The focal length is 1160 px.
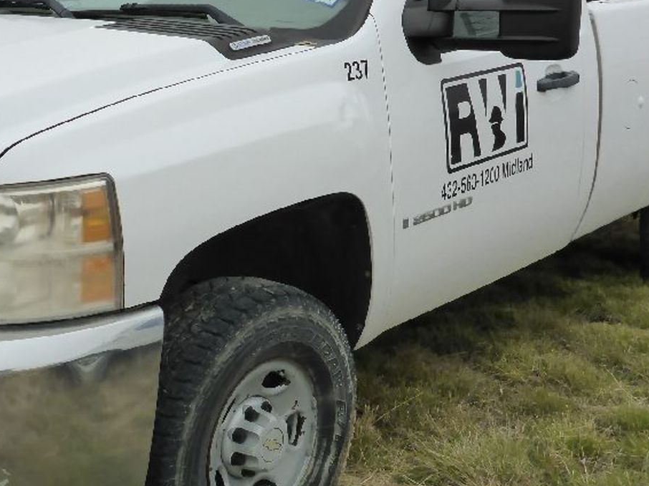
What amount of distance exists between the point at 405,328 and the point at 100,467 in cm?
259

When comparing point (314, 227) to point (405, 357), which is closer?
point (314, 227)

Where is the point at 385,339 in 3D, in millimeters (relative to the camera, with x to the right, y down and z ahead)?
(249, 398, 4853)

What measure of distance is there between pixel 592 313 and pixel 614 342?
452 millimetres

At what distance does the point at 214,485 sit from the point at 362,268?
78 centimetres

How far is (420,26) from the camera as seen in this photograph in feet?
11.3

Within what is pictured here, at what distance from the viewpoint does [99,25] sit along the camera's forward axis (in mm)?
3380

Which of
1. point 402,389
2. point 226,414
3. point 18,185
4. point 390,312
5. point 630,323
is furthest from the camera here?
point 630,323

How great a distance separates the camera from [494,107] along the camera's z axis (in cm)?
381

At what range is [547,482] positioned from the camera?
366 cm

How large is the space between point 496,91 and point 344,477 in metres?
1.33

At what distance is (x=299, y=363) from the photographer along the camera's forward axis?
3126 millimetres

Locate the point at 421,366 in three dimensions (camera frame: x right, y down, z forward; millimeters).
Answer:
(368, 472, 4524)

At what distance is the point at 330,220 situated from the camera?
131 inches

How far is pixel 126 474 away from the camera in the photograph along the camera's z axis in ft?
8.55

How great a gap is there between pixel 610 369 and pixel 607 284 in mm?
1157

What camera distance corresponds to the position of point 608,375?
14.9 feet

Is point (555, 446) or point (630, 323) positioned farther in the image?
point (630, 323)

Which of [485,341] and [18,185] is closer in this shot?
[18,185]

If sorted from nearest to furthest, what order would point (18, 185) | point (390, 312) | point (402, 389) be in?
point (18, 185) → point (390, 312) → point (402, 389)

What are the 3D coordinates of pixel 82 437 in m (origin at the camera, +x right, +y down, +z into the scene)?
(-0.53, 0.42, 2.49)

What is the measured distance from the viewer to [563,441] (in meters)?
3.86

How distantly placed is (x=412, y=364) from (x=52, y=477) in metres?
2.23
